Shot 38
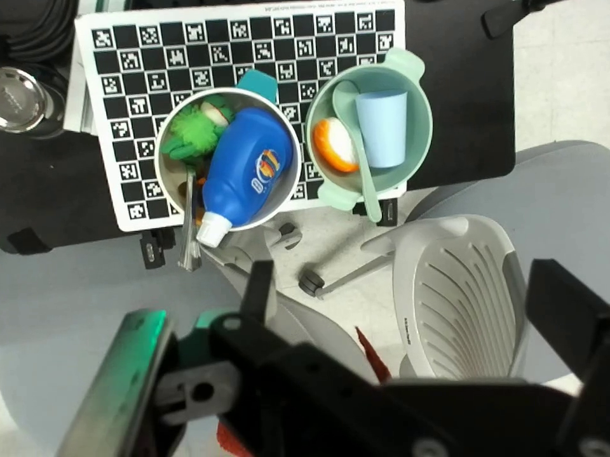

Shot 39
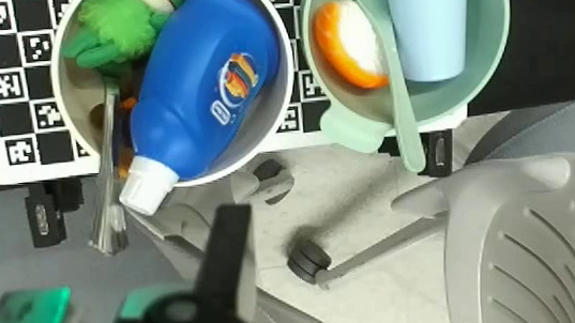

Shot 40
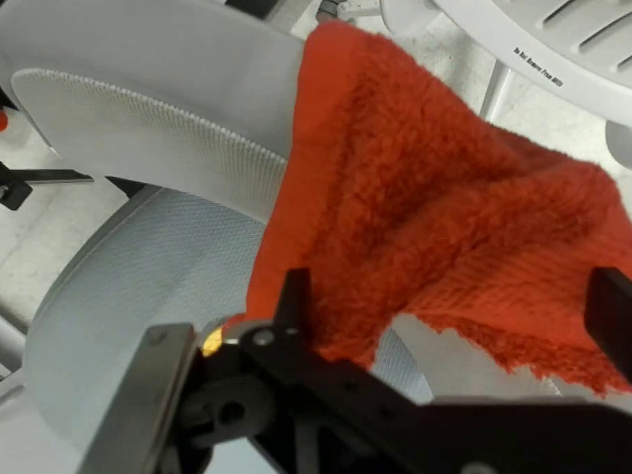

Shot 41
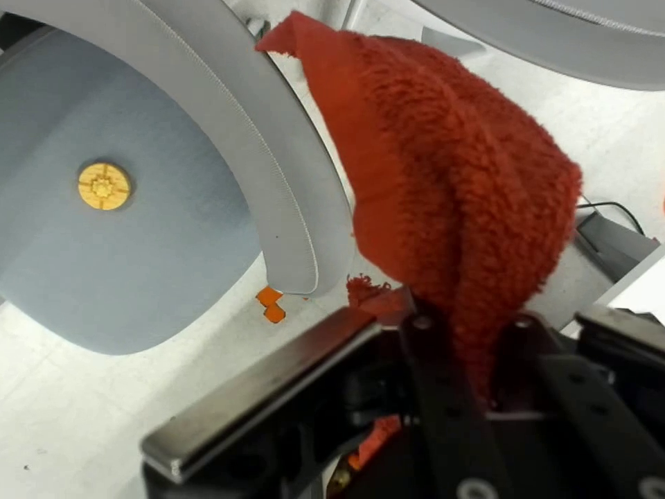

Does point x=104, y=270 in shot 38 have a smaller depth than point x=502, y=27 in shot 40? No
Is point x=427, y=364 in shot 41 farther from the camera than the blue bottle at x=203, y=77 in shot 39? No
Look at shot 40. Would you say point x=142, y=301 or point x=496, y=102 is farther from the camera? Point x=496, y=102
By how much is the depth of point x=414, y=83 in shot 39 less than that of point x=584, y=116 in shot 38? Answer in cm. 102.6 cm
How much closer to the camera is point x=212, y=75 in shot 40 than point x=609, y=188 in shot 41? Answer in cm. 111.3 cm
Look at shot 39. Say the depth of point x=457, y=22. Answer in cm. 51.1 cm
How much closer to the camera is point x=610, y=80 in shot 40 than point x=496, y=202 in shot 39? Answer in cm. 40.7 cm
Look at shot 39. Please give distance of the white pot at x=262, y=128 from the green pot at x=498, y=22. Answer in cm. 17.1 cm
